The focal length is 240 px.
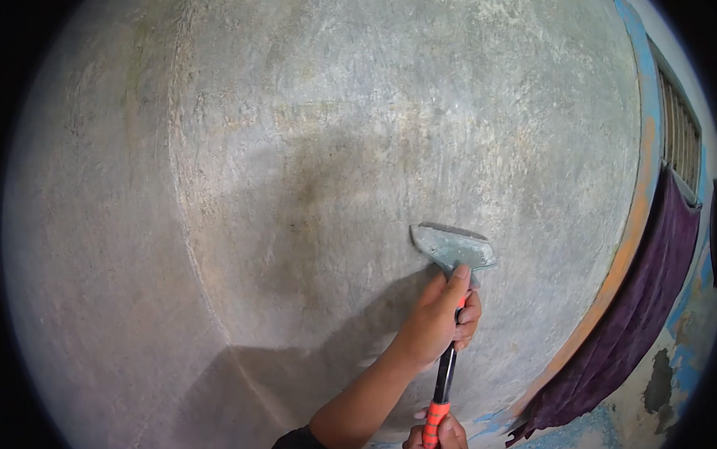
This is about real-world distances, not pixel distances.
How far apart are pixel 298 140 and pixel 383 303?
0.761ft

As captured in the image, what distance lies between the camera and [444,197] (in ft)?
0.81

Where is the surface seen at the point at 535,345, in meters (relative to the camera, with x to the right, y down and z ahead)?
(0.357, 0.242, 0.335)

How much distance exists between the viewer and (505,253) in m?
0.27

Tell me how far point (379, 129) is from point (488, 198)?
144 millimetres

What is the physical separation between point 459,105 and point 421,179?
9.1 cm

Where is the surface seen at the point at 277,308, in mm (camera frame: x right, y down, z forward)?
(-125, 126, 333)

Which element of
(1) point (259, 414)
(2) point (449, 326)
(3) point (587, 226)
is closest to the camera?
(2) point (449, 326)

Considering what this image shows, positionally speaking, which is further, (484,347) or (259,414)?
(259,414)

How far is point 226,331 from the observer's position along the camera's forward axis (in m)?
0.38

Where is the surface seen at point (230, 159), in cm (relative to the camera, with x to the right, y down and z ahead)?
(-15.5, -8.0, 25.1)

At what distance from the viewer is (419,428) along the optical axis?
0.696ft

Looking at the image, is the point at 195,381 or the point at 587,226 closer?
the point at 587,226

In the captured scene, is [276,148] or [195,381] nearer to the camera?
[276,148]

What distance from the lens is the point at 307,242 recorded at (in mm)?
285

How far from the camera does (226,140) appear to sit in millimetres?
243

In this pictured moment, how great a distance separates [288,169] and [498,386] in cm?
62.3

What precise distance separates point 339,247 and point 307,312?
4.94 inches

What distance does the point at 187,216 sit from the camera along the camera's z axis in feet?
0.94

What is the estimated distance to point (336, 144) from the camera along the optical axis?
238 millimetres

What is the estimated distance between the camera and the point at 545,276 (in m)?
0.28

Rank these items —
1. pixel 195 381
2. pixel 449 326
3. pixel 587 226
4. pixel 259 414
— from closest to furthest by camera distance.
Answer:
1. pixel 449 326
2. pixel 587 226
3. pixel 195 381
4. pixel 259 414

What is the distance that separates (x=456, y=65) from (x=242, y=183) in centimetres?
27.7
